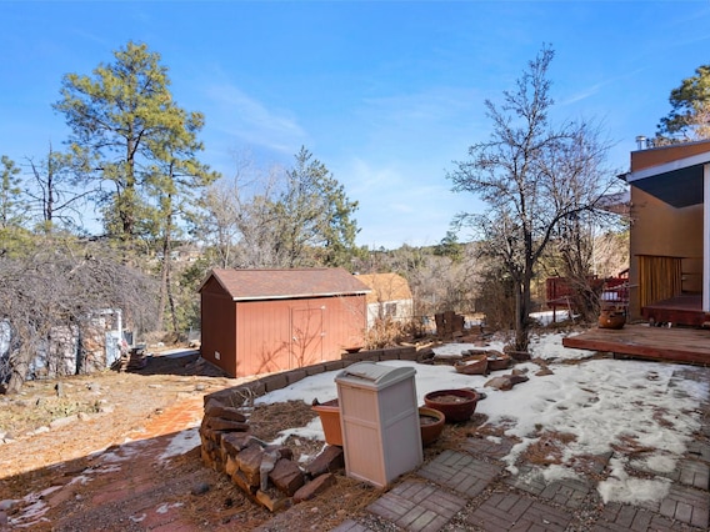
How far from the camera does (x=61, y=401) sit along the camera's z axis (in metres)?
8.75

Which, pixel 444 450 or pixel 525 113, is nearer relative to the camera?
pixel 444 450

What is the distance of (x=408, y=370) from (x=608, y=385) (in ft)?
10.5

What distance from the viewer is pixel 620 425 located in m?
3.46

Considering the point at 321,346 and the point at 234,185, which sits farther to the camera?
the point at 234,185

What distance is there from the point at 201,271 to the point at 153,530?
19552 mm

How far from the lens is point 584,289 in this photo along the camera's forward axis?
31.4 ft

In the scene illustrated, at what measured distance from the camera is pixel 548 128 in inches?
291

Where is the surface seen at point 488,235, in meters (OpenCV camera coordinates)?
(2.58, -0.59, 7.49)

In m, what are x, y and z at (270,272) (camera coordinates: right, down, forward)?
(-2.89, 0.24, 13.73)

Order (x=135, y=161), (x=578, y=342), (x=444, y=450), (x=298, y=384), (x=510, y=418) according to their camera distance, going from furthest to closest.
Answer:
(x=135, y=161) → (x=298, y=384) → (x=578, y=342) → (x=510, y=418) → (x=444, y=450)

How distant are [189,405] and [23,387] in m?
5.00

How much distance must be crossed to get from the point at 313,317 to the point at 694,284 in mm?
10536

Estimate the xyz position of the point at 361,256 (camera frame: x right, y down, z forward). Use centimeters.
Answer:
(48, -60, 2532)

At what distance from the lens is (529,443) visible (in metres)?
3.24

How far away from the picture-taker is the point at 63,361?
11887 millimetres

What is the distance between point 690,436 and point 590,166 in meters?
9.09

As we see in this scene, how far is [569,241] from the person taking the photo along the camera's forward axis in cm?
1006

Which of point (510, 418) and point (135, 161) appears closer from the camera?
point (510, 418)

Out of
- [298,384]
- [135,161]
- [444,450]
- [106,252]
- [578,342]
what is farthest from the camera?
[135,161]

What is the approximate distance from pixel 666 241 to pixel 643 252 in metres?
0.54

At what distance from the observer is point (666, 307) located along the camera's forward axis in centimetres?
570

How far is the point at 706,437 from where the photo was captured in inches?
122
